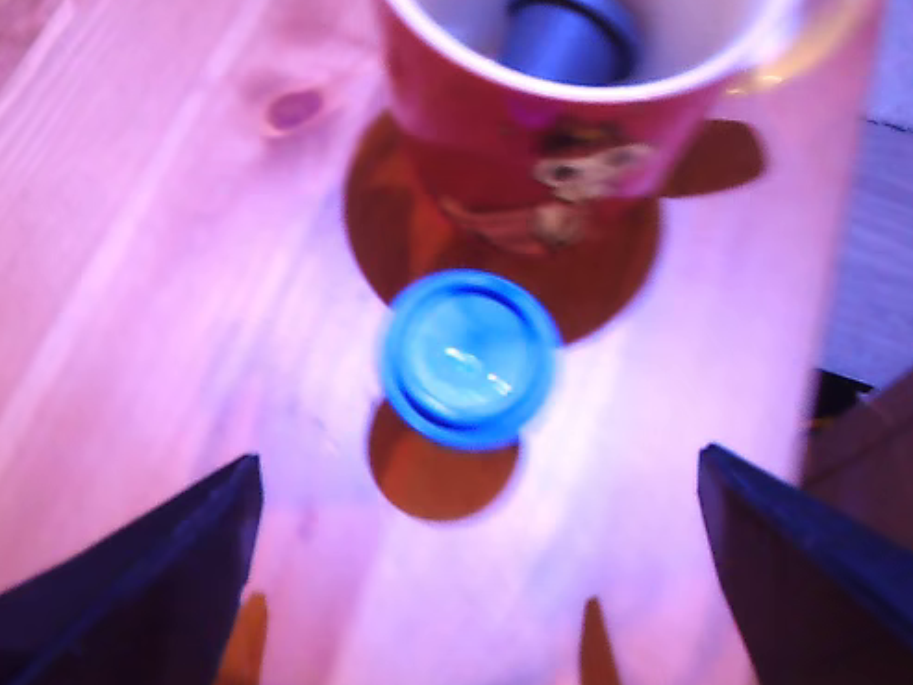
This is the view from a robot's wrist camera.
A gripper closing on the small blue plastic coffee capsule at 467,356 needs an opening of about 3 cm.
The small blue plastic coffee capsule at 467,356 and the dark capsule at 573,23 differ in depth, and the closer of them is the small blue plastic coffee capsule.
